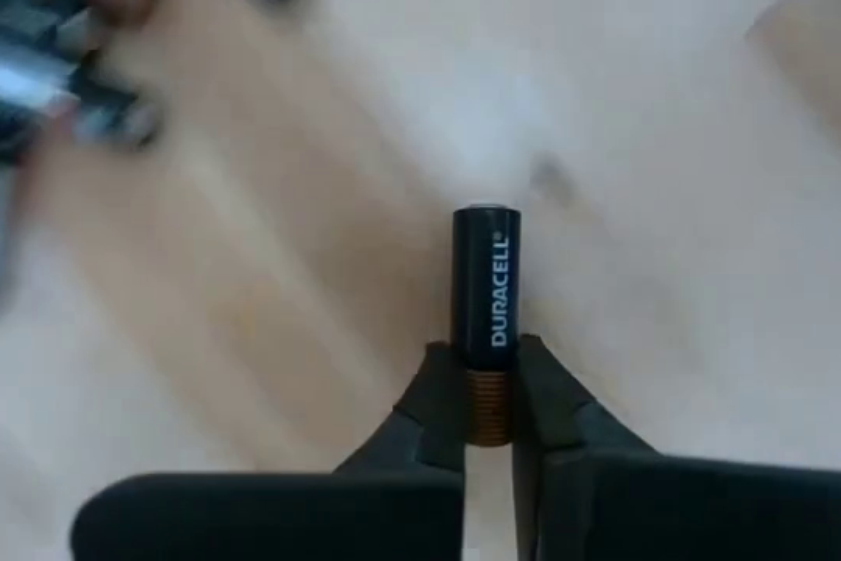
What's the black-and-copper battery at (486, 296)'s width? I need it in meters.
Roughly 0.013 m
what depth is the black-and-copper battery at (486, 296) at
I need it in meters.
Roughly 0.096 m
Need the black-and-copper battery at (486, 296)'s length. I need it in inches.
Roughly 1.7 in
